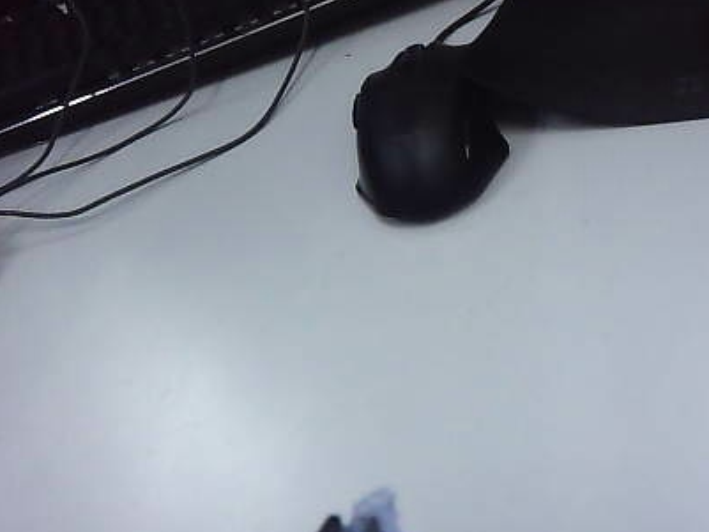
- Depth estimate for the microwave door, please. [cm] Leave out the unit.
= can't see any microwave door
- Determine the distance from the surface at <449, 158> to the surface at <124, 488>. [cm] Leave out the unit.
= 17
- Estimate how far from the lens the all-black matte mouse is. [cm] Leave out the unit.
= 32
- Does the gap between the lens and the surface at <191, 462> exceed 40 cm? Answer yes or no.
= no
